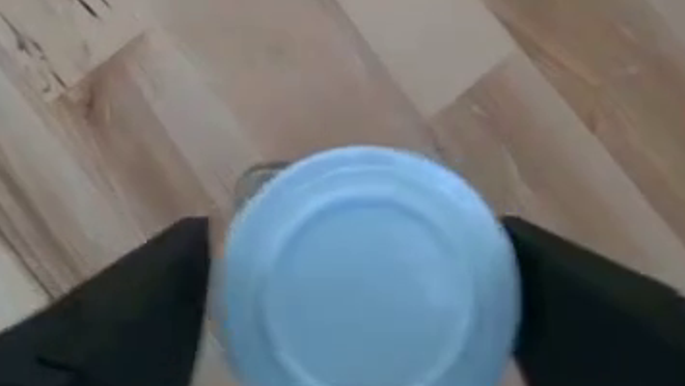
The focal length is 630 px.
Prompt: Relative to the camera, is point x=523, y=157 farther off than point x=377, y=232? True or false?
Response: True

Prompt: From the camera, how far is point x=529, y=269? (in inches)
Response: Close to 3.7 inches.

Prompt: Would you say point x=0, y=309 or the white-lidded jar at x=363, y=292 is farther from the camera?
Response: Point x=0, y=309 is the more distant one.

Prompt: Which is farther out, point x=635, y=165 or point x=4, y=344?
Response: Point x=635, y=165 is further.

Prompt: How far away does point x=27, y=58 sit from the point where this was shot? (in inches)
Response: Estimated at 7.6 inches.

